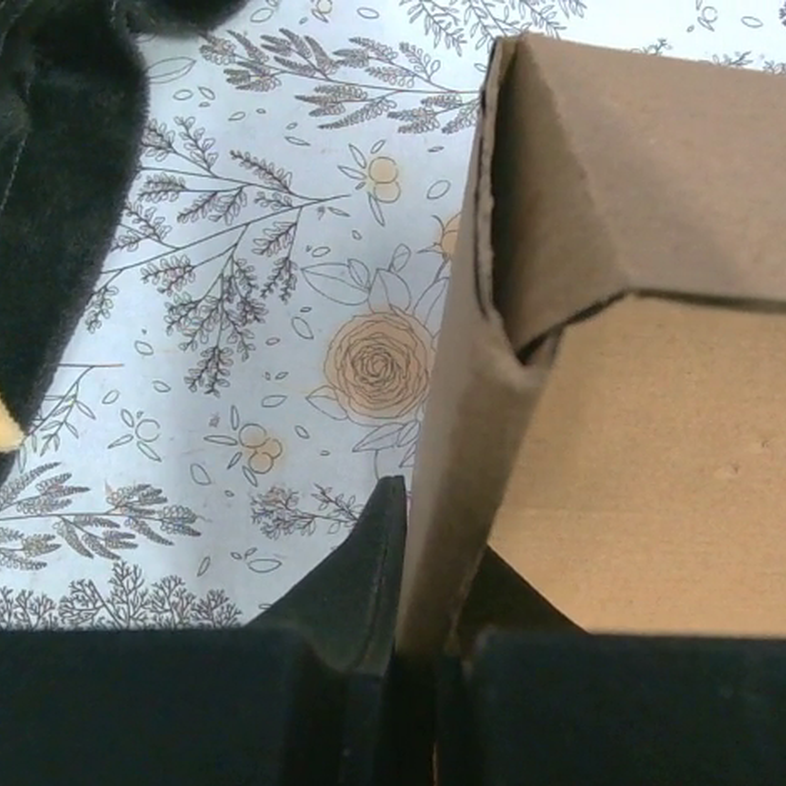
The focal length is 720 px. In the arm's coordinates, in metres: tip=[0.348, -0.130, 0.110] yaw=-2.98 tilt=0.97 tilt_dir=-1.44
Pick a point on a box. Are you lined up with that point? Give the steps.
Box: pixel (780, 424)
Spot straight below the gripper: (413, 491)
Error right in the picture: about 0.081 m
Error up in the picture: about 0.016 m
Picture right, in the arm's axes = (cos(yaw), sin(yaw)) = (cos(-2.98), sin(-2.98)) = (-0.987, -0.161)
Picture up, in the arm's axes = (-sin(yaw), cos(yaw)) = (0.161, -0.987)
Move = error right * picture right + error up * picture up = 0.081 * (-0.987, -0.161) + 0.016 * (0.161, -0.987) = (-0.077, -0.029) m
New position = tip + move = (0.348, -0.130) + (-0.077, -0.029) = (0.271, -0.159) m
Distance to move = sqrt((-0.077)^2 + (-0.029)^2) = 0.082 m
Lined up (within 0.02 m)? 0.082 >= 0.02, so no
